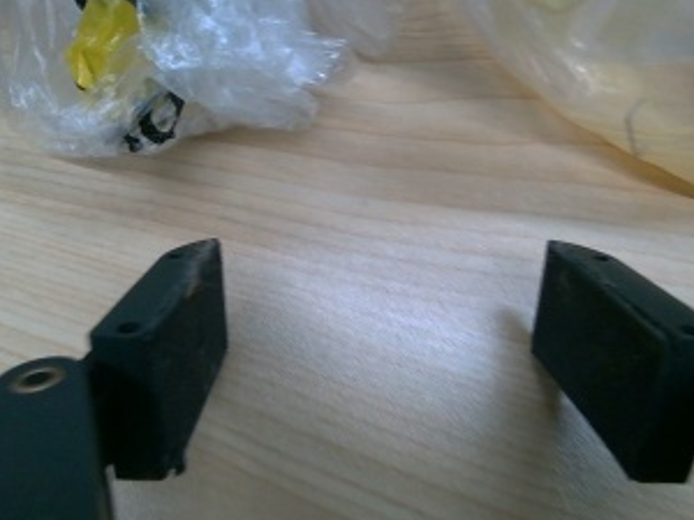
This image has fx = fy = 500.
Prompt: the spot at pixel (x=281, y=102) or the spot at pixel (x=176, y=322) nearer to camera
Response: the spot at pixel (x=176, y=322)

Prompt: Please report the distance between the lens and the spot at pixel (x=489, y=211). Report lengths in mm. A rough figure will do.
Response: 122mm

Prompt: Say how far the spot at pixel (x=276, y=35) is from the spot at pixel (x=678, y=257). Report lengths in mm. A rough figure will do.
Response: 106mm

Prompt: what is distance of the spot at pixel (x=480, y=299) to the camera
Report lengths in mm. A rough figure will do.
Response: 111mm

